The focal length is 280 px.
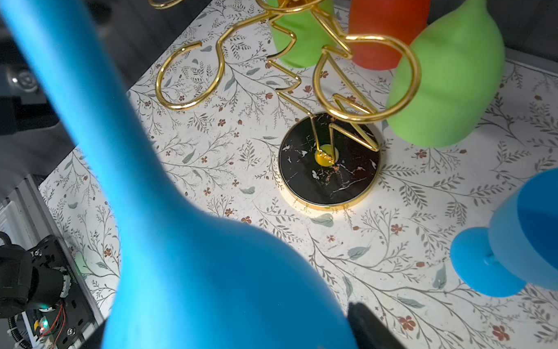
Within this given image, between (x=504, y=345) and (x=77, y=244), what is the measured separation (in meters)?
0.658

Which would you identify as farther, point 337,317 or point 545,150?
point 545,150

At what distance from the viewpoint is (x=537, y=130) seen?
417mm

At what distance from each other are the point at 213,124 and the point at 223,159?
0.081m

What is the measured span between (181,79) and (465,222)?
22.57 inches

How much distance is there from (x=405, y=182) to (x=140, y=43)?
0.669 meters

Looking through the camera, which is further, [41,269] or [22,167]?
[22,167]

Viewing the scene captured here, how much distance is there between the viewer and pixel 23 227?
0.543m

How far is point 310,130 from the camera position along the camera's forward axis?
0.462 metres

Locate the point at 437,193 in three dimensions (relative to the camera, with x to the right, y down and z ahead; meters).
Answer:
(0.213, 0.024, 0.410)

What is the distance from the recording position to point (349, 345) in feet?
0.231

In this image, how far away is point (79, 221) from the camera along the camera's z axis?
51.7cm

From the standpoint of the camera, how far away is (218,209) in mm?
468

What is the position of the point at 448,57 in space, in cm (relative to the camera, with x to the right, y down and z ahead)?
(12.4, -8.2, 22.0)

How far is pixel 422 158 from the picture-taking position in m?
0.431

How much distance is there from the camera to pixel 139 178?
0.144ft

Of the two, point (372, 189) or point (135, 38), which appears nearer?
point (372, 189)

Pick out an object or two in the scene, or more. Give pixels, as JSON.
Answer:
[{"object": "red glass", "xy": [392, 7]}]
